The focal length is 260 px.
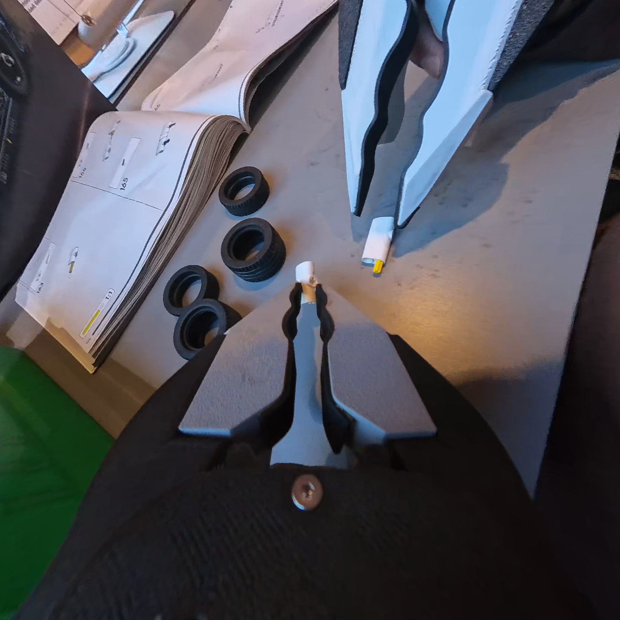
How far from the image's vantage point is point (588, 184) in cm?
14.4

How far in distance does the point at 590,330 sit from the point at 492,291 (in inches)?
1.85

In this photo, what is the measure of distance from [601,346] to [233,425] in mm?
171

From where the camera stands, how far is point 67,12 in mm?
328

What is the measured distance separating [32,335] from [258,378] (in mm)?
326

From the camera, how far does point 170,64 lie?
39.1 cm

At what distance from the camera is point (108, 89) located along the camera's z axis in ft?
1.41

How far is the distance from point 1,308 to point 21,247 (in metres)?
0.07

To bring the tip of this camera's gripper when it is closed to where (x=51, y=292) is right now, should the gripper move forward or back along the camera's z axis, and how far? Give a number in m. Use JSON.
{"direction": "forward", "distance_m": 0.113}

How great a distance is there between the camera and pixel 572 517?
118 mm

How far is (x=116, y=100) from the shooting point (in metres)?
0.41

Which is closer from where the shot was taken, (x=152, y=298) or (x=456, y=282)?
(x=456, y=282)

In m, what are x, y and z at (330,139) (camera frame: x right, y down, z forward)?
(0.017, -0.146, 0.223)

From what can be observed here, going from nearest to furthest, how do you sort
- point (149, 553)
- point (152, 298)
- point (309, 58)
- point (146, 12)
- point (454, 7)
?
point (149, 553)
point (454, 7)
point (152, 298)
point (309, 58)
point (146, 12)

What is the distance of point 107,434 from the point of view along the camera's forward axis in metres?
0.19

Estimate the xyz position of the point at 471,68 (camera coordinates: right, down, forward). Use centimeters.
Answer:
(6.7, -10.1, 10.9)

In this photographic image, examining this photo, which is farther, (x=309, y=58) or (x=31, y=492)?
(x=309, y=58)

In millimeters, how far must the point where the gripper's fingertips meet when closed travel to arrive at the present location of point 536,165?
155

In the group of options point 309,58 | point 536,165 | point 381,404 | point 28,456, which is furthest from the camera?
point 309,58

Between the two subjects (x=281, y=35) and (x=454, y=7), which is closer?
(x=454, y=7)

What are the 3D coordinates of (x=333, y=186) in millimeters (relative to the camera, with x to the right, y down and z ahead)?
(18, -97, 205)

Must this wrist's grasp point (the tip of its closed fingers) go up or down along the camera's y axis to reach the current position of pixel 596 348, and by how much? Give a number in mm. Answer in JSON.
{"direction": "down", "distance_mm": 34}

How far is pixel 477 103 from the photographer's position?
0.11 m

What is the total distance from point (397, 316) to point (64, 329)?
0.966 ft

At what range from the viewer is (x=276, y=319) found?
0.10 metres

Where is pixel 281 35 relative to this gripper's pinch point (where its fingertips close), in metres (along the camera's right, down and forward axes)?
(-0.032, -0.303, 0.149)
